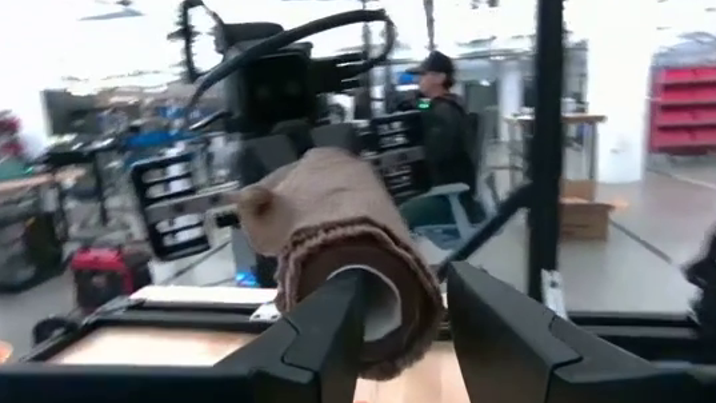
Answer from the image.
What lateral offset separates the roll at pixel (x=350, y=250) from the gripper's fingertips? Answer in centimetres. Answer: 1.4 centimeters left
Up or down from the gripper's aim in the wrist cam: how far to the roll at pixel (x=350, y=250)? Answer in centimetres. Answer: 1.0 centimeters up
